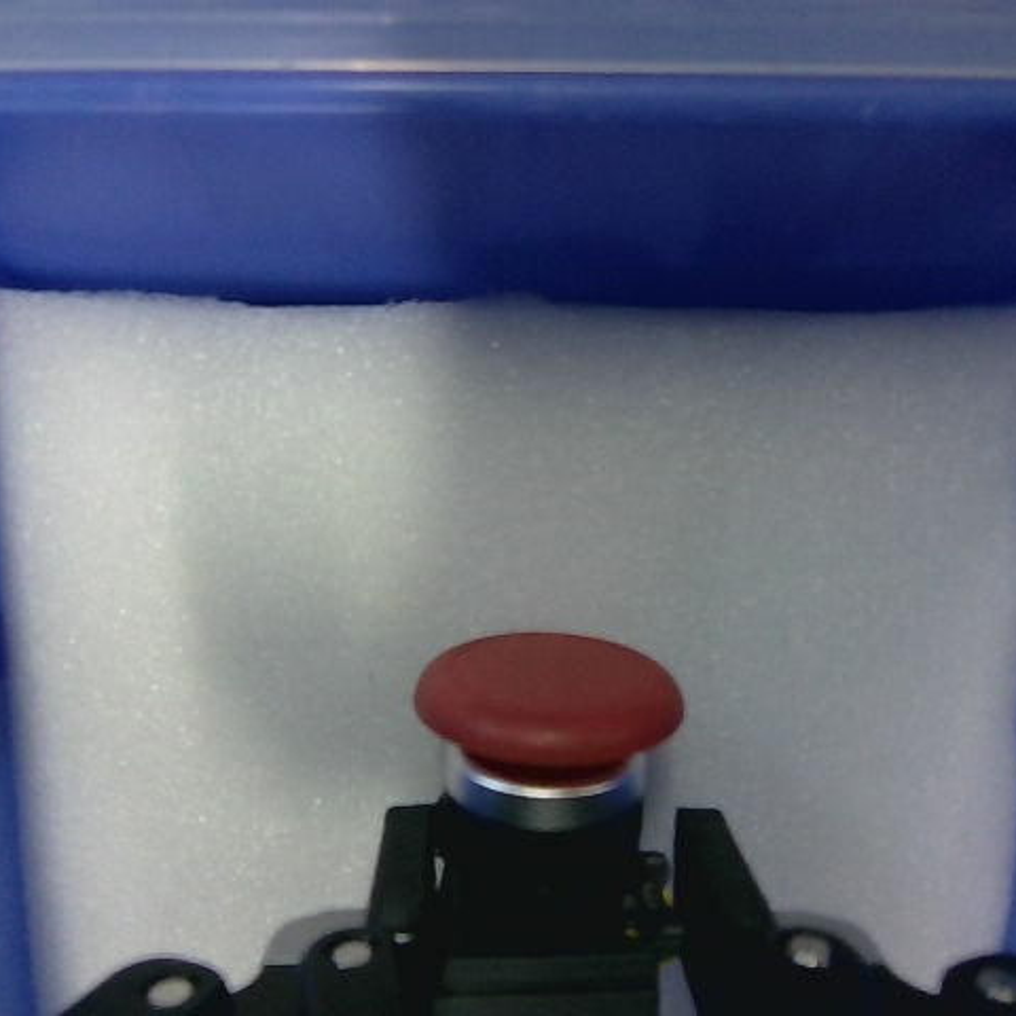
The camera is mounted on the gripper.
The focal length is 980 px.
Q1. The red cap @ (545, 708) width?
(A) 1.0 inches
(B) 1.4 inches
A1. (B)

